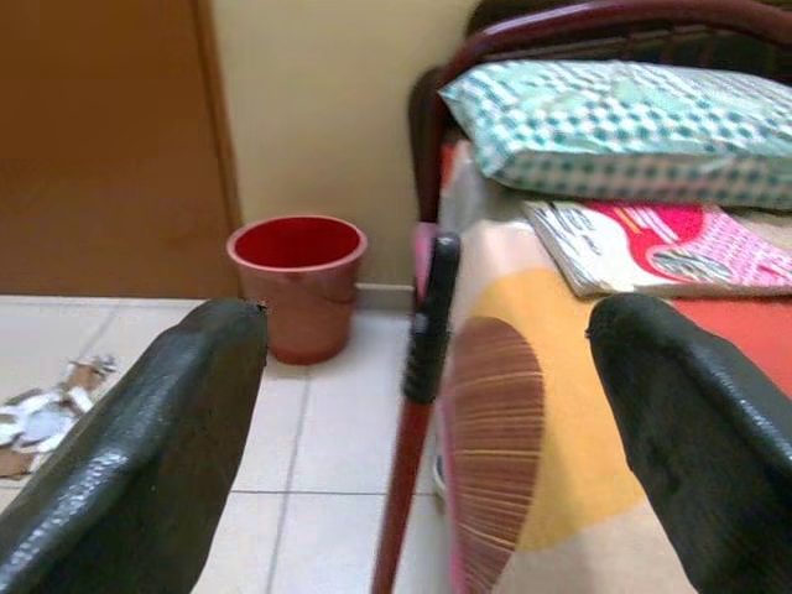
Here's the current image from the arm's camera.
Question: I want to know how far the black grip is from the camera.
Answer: Around 25.1 centimetres

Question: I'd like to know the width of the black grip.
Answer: Around 1.7 centimetres

